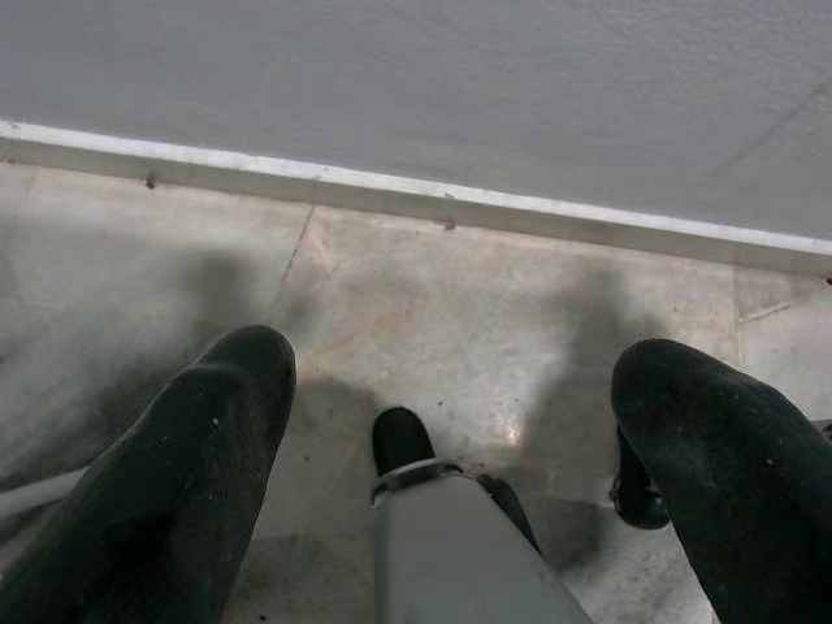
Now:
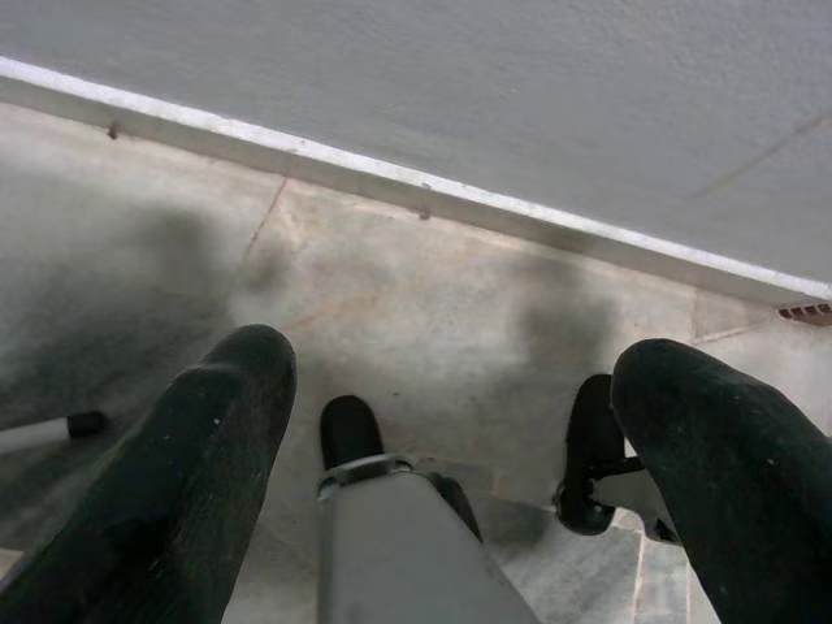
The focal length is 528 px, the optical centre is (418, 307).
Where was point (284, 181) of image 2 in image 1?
[311, 208]
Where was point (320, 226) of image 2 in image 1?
[350, 248]
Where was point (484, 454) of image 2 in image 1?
[535, 455]
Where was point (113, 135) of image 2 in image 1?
[151, 186]
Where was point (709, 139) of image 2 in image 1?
[723, 113]
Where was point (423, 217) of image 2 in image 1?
[448, 228]
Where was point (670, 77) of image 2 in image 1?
[674, 56]
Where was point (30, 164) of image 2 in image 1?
[78, 221]
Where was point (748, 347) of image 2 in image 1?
[797, 322]
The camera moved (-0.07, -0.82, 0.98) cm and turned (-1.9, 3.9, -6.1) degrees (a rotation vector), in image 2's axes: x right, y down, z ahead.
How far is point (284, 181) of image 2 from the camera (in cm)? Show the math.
Same point in image 1: (311, 208)
Lens distortion: small
With the camera's turn undone = (311, 208) rotated by (1.9, -3.9, 6.1) degrees = (285, 175)
Parallax in y = 175 - 181 = -6 px, too small to triangulate
Estimated depth ~ 62.6 cm
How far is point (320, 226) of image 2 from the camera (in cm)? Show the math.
Same point in image 1: (350, 248)
Lens distortion: small
With the camera's turn undone = (350, 248) rotated by (1.9, -3.9, 6.1) degrees = (320, 221)
Parallax in y = 221 - 226 = -5 px, too small to triangulate
Estimated depth ~ 62.8 cm
